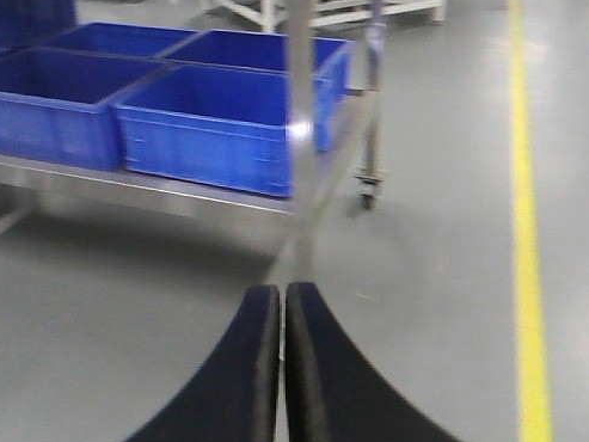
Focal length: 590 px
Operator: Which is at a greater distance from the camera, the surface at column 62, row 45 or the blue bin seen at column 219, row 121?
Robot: surface at column 62, row 45
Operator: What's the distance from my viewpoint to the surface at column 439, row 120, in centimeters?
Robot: 257.6
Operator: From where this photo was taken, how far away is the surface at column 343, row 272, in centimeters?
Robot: 167.0
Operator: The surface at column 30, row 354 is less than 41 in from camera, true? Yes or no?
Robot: no
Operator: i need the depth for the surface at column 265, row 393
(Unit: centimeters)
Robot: 8.0
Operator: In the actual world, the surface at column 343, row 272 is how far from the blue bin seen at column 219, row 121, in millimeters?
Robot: 645
